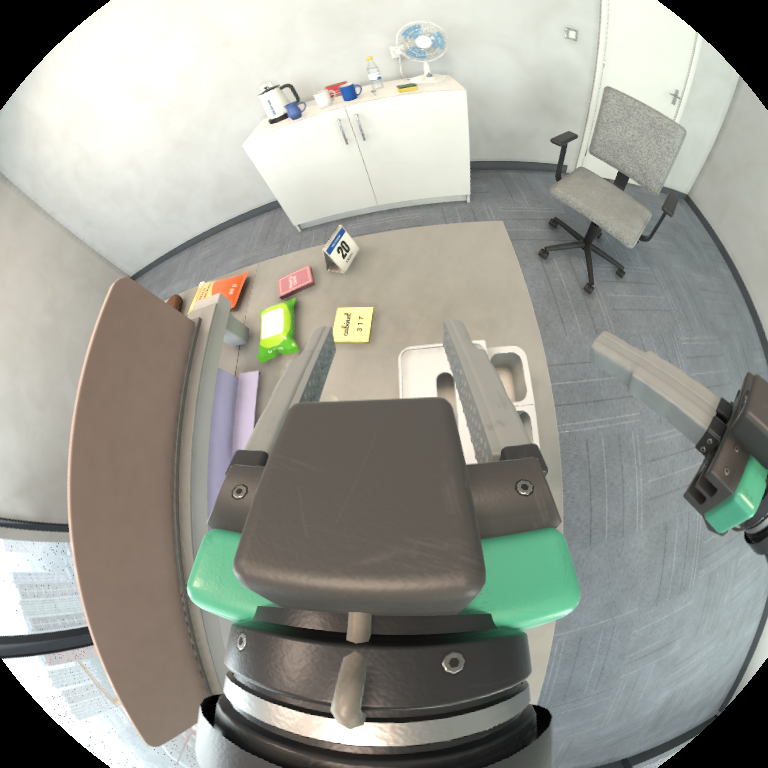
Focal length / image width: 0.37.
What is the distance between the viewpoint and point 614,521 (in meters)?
0.876

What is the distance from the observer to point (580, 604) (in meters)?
0.791

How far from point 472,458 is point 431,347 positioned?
0.157 metres

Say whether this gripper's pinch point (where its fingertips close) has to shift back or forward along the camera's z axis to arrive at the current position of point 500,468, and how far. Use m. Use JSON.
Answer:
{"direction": "back", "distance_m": 0.105}

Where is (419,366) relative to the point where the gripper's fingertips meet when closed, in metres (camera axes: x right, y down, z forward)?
(0.045, 0.006, 0.215)

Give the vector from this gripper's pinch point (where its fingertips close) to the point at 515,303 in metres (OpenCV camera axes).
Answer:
(0.250, -0.125, 0.325)

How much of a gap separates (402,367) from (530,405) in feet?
0.612

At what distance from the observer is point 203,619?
0.299 m

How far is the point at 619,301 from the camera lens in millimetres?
1149

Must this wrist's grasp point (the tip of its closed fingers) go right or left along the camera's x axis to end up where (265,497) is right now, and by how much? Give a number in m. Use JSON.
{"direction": "left", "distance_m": 0.019}

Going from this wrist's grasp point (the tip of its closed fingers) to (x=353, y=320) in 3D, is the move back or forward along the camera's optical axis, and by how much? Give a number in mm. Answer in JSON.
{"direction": "forward", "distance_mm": 377}

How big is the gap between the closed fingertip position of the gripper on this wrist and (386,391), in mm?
332

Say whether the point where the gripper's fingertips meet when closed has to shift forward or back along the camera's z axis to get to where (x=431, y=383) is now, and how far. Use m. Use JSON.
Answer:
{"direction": "forward", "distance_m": 0.204}

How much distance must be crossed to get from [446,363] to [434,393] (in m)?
0.044

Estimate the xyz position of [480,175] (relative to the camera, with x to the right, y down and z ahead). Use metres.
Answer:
(0.711, -1.536, 1.616)

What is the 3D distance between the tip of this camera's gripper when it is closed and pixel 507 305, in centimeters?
41.9

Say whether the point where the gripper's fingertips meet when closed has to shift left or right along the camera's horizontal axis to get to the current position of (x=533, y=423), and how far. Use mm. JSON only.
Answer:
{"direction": "right", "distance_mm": 201}

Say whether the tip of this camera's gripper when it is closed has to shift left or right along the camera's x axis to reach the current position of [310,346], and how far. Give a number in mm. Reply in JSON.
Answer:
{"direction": "left", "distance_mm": 41}

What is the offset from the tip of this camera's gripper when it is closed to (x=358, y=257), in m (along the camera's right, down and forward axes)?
(-0.061, -0.259, 0.436)

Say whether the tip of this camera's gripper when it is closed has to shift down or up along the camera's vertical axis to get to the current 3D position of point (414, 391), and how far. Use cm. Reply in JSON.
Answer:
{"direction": "down", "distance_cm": 3.9}
